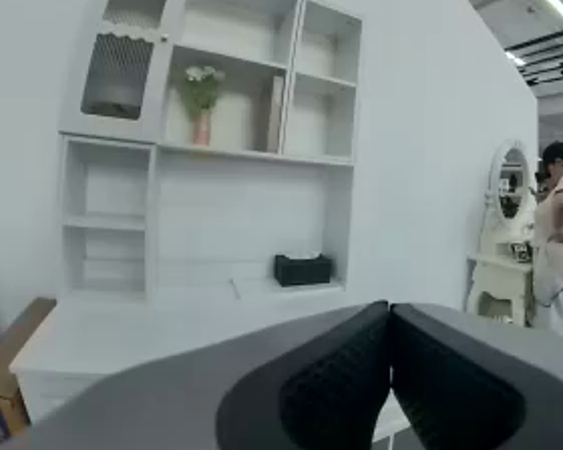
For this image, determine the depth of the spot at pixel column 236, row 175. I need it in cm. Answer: The spot at pixel column 236, row 175 sits about 124.6 cm away.
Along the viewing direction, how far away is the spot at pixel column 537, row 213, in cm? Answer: That's 124.2 cm.
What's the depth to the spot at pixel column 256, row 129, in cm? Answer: 122.1 cm.
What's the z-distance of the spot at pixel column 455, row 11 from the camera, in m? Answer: The depth is 1.404 m.
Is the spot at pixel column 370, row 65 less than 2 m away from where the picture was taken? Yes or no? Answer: Yes.
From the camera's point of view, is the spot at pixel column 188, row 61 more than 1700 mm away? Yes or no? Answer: No.
